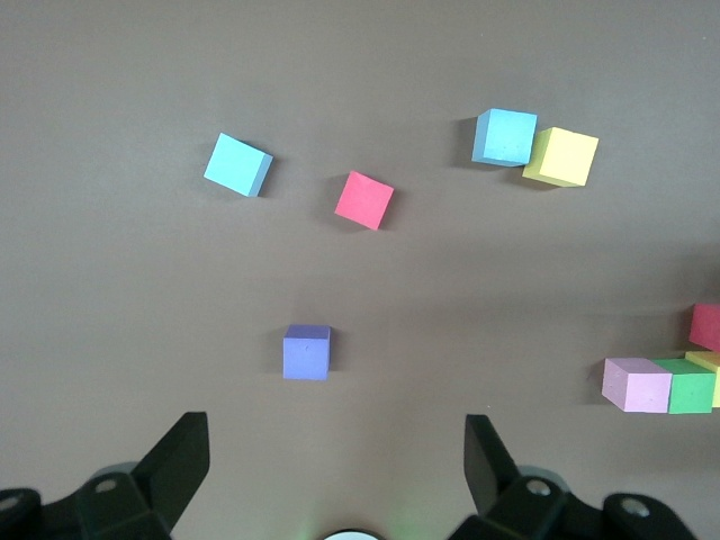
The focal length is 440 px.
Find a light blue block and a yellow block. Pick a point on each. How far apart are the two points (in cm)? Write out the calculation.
Light blue block: at (239, 165), depth ~ 54.7 cm
Yellow block: at (560, 158), depth ~ 55.1 cm
Difference in the image plane ~ 40.7 cm
Depth difference = 55.1 - 54.7 = 0.4 cm
Distance = sqrt(difference in the image plane**2 + depth difference**2) = sqrt(40.7**2 + 0.4**2) = 40.7 cm
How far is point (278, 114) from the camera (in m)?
0.594
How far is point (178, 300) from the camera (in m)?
0.638
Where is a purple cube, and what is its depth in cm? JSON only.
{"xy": [636, 383], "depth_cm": 60.5}
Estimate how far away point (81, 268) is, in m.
0.626
